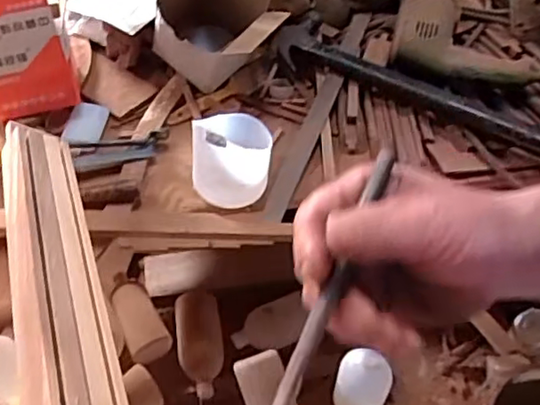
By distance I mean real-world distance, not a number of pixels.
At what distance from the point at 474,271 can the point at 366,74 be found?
1.911 ft

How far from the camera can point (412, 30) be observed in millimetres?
868

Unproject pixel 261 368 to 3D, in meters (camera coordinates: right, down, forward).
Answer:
(-0.027, 0.315, 1.237)

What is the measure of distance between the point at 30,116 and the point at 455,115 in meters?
0.555

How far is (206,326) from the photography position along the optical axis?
4.283 ft

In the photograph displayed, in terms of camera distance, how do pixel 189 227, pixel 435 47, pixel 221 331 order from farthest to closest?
pixel 221 331 → pixel 435 47 → pixel 189 227

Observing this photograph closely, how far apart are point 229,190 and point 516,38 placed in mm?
508

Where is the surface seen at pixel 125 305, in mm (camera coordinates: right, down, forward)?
(-318, 223, 1322)

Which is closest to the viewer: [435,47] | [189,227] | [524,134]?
[189,227]

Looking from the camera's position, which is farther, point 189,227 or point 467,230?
point 189,227

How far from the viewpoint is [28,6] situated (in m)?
0.665

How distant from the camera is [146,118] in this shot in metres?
0.817

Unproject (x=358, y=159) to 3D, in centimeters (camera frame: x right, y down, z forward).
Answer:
(11.0, -5.9, 81.7)

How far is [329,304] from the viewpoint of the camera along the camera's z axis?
29.5cm

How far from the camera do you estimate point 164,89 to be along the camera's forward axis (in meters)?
0.854

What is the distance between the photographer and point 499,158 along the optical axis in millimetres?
818

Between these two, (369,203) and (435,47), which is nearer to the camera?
(369,203)

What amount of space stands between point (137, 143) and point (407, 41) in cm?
40.1

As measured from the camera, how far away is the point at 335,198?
12.31 inches

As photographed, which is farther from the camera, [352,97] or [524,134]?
[352,97]

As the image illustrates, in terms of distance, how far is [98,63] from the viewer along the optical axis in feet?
2.794

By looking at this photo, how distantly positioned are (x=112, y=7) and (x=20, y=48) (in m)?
0.199

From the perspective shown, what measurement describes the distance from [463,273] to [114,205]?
1.638 ft
